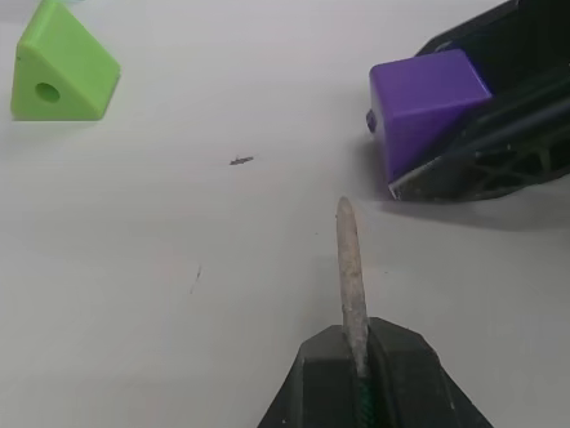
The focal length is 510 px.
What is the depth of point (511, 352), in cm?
12.0
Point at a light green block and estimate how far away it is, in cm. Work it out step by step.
Position in the image: (59, 68)
Endpoints: (62, 119), (72, 14)
Size in pixels = √((72 - 62)² + (119 - 14)²) = 105 px
Physical size ≈ 3.6 cm
Depth = focal length · physical size / size in pixels = 510 · 3.6 / 105 = 17.5 cm
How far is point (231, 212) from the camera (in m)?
0.149
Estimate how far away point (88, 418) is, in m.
0.112
